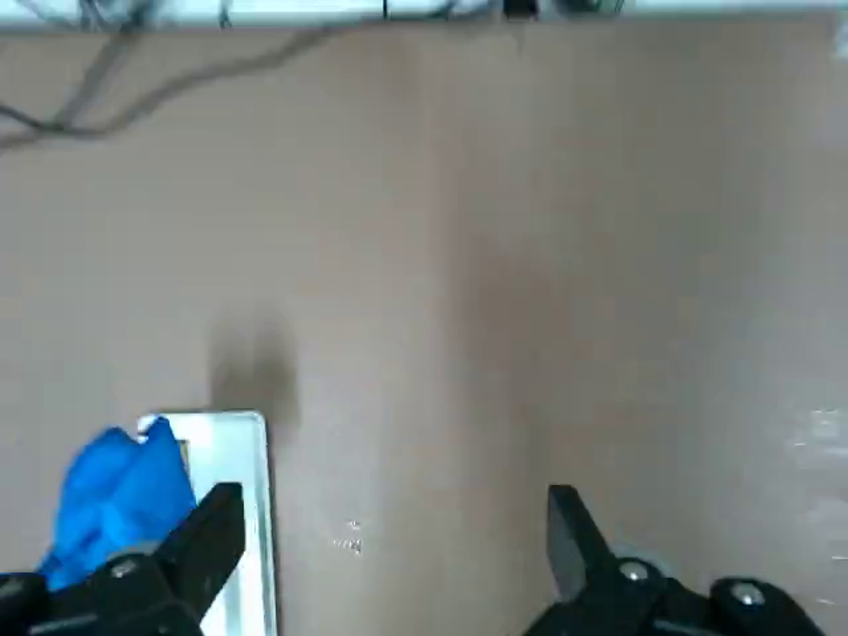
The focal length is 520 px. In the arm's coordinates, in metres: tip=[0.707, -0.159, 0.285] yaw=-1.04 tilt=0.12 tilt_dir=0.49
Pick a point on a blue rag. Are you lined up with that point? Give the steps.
Blue rag: at (127, 496)
Spot straight below the gripper: (420, 381)
Gap right in the picture: about -0.163 m
Gap up in the picture: about -0.047 m
Picture right, in the arm's axes = (cos(yaw), sin(yaw)) = (cos(-1.04), sin(-1.04)) = (0.506, -0.862)
Picture up, in the arm's axes = (-sin(yaw), cos(yaw)) = (0.862, 0.506)
Move = gap right * picture right + gap up * picture up = -0.163 * (0.506, -0.862) + (-0.047) * (0.862, 0.506) = (-0.123, 0.117) m
Goal = tip + move = (0.707, -0.159) + (-0.123, 0.117) = (0.584, -0.042) m
Length of the move = sqrt((-0.123)^2 + 0.117^2) = 0.170 m
Lined up (within 0.02 m)? 0.170 >= 0.02, so no
